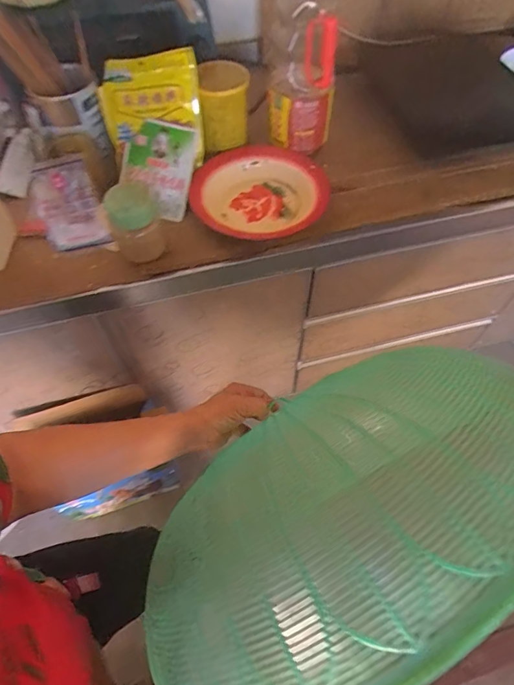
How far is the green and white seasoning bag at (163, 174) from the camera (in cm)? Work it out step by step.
Edges: (181, 125), (163, 219)
True size ~ 15.6 cm
Apparent size = sqrt((181 - 163)**2 + (219 - 125)**2) = 96 px
Focal length ~ 420 px
Depth = focal length * true size / apparent size = 420 * 15.6 / 96 = 68.2 cm
